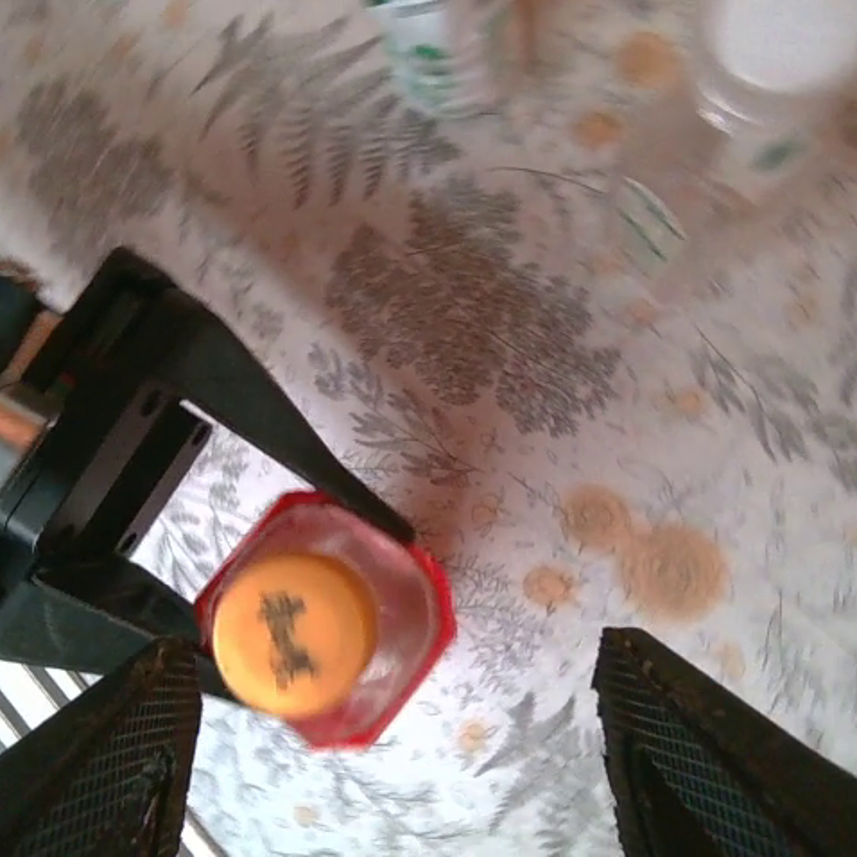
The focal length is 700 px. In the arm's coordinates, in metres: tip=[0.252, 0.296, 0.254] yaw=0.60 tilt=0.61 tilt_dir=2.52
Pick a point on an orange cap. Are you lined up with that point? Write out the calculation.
Orange cap: at (294, 619)
Where the gripper would land if it went straight down: (512, 548)
Offset right in the picture ≈ -0.024 m
Offset up in the picture ≈ 0.002 m
Picture right, in the arm's axes = (cos(yaw), sin(yaw)) = (cos(0.60), sin(0.60)) = (0.825, 0.565)
Picture up, in the arm's axes = (-sin(yaw), cos(yaw)) = (-0.565, 0.825)
Move = offset right × picture right + offset up × picture up = -0.024 × (0.825, 0.565) + 0.002 × (-0.565, 0.825) = (-0.021, -0.012) m
Goal = tip + move = (0.252, 0.296) + (-0.021, -0.012) = (0.231, 0.284) m
Length of the move = √((-0.021)² + (-0.012)²) = 0.024 m
Lined up (within 0.02 m)? 0.024 ≥ 0.02, so no
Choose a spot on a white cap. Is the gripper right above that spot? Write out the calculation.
White cap: at (784, 45)
Where the gripper would land if it went straight down: (512, 548)
Offset right in the picture ≈ 0.080 m
Offset up in the picture ≈ 0.131 m
Picture right, in the arm's axes = (cos(yaw), sin(yaw)) = (cos(0.60), sin(0.60)) = (0.825, 0.565)
Picture up, in the arm's axes = (-sin(yaw), cos(yaw)) = (-0.565, 0.825)
Move = offset right × picture right + offset up × picture up = 0.080 × (0.825, 0.565) + 0.131 × (-0.565, 0.825) = (-0.008, 0.153) m
Goal = tip + move = (0.252, 0.296) + (-0.008, 0.153) = (0.244, 0.449) m
Length of the move = √((-0.008)² + 0.153²) = 0.153 m
Lined up (within 0.02 m)? 0.153 ≥ 0.02, so no
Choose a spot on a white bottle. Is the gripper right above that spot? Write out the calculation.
White bottle: at (728, 140)
Where the gripper would land if it went straight down: (512, 548)
Offset right in the picture ≈ 0.073 m
Offset up in the picture ≈ 0.123 m
Picture right, in the arm's axes = (cos(yaw), sin(yaw)) = (cos(0.60), sin(0.60)) = (0.825, 0.565)
Picture up, in the arm's axes = (-sin(yaw), cos(yaw)) = (-0.565, 0.825)
Move = offset right × picture right + offset up × picture up = 0.073 × (0.825, 0.565) + 0.123 × (-0.565, 0.825) = (-0.009, 0.143) m
Goal = tip + move = (0.252, 0.296) + (-0.009, 0.143) = (0.243, 0.439) m
Length of the move = √((-0.009)² + 0.143²) = 0.143 m
Lined up (within 0.02 m)? 0.143 ≥ 0.02, so no
